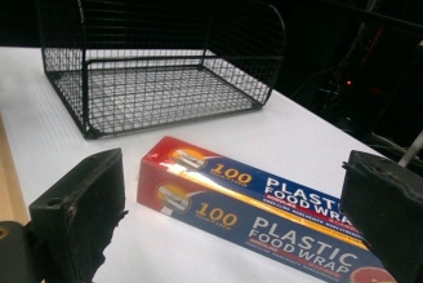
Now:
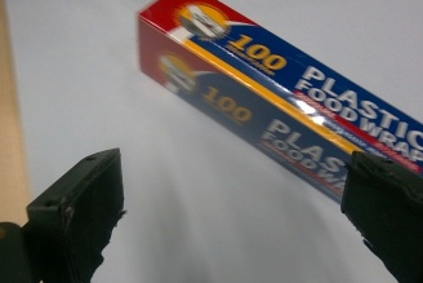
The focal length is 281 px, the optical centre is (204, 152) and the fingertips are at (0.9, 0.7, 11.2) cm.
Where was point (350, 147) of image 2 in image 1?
[314, 225]
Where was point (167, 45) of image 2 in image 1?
[166, 178]
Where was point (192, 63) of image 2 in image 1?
[187, 187]
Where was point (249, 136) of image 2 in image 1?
[238, 237]
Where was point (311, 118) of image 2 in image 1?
[281, 210]
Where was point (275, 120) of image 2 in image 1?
[256, 218]
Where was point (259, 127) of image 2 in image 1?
[245, 227]
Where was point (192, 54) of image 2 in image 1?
[187, 181]
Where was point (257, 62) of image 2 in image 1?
[232, 180]
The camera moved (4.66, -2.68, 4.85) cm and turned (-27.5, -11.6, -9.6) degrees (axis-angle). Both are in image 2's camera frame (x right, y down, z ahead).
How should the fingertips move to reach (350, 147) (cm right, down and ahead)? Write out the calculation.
In image 1: (314, 225)
Lens distortion: small
With the camera's turn undone = (314, 225) rotated by (27.5, 11.6, 9.6) degrees = (379, 112)
Shift in y = 112 - 147 = -35 px
Pixels from centre = 112 - 152 = -40 px
Depth = (focal length * move down - pixels from centre * move ahead) / shift = (281 * (-2.68) - (-40) * 4.85) / (-35) = (-753.08 - (-194)) / (-35) = -559.08 / (-35) = 16.0 cm
Right of the camera = (x - centre x) * depth / focal length = (350 - 204) * 16.0 / 281 = 8.3 cm
Down from the camera = (y - centre y) * depth / focal length = (147 - 152) * 16.0 / 281 = -0.3 cm
From the fingertips = (right, down, depth) - fingertips = (8.3, -0.3, 16.0) - (0.9, 0.7, 11.2) = (7.4, -1.0, 4.8) cm
Would the fingertips close on that exact spot? no
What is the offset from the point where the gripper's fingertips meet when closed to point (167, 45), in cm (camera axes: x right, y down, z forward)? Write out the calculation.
In image 1: (166, 178)
Lens distortion: small
With the camera's turn undone = (166, 178) rotated by (27.5, 11.6, 9.6) degrees = (231, 35)
Shift in x = 231 - 167 = 64 px
Pixels from centre = 231 - 204 = 27 px
Depth = (focal length * move right - pixels from centre * move ahead) / shift = (281 * 4.66 - 27 * 4.85) / 64 = (1309.46 - 130.95) / 64 = 1178.51 / 64 = 18.4 cm
Right of the camera = (x - centre x) * depth / focal length = (167 - 204) * 18.4 / 281 = -2.4 cm
Down from the camera = (y - centre y) * depth / focal length = (45 - 152) * 18.4 / 281 = -7.0 cm
From the fingertips = (right, down, depth) - fingertips = (-2.4, -7.0, 18.4) - (0.9, 0.7, 11.2) = (-3.3, -7.7, 7.2) cm
Would the fingertips close on that exact spot? no
